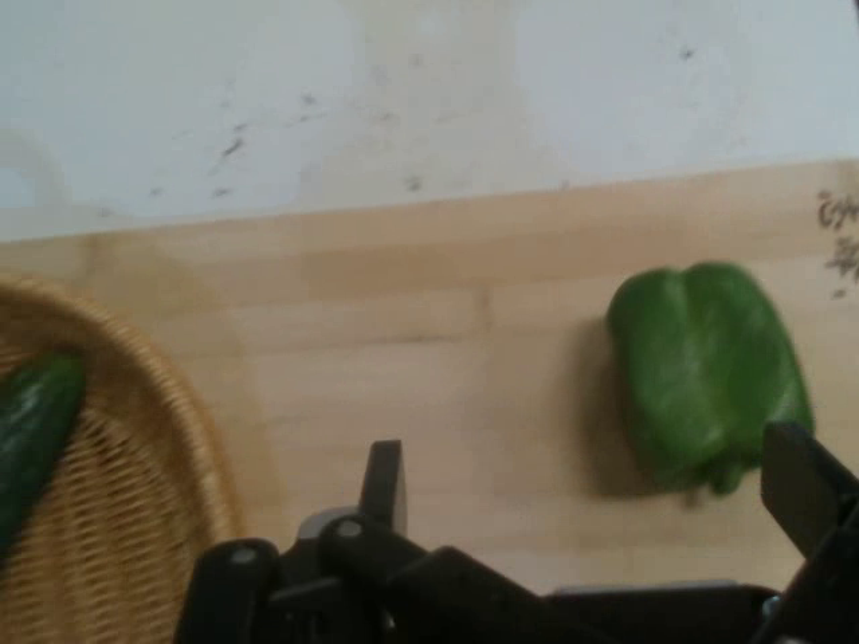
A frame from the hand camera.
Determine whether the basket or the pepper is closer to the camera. the pepper
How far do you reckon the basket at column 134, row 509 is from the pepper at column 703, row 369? about 24.7 cm
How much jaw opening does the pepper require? about 6.2 cm
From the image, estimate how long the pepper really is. about 8.8 cm
